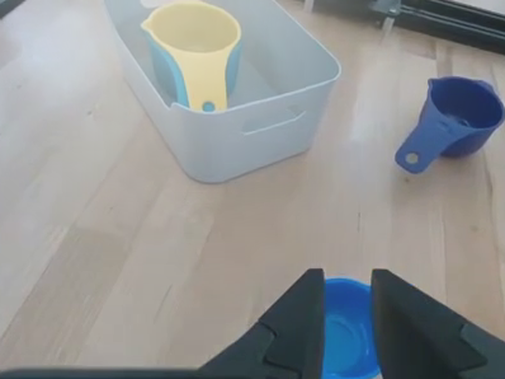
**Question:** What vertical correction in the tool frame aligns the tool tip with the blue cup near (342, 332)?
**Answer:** 10 centimeters down

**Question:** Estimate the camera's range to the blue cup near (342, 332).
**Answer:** 27 centimeters

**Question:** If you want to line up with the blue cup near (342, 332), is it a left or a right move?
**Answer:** Right

